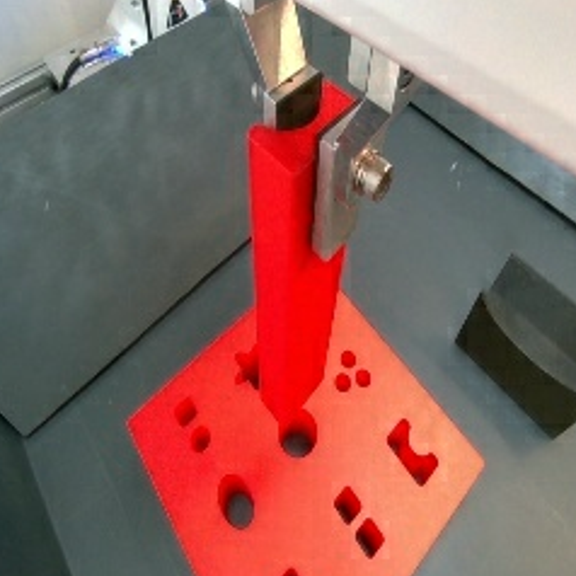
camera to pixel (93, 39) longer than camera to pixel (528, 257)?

Yes.

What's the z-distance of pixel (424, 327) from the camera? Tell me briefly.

445 millimeters or so.

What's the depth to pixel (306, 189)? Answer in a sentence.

The depth is 130 millimeters.

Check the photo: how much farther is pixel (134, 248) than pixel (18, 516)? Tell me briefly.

Estimated 80 millimeters.

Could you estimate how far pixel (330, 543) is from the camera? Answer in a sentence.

It's about 301 millimeters away.

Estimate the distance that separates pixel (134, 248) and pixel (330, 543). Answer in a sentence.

The distance is about 289 millimeters.

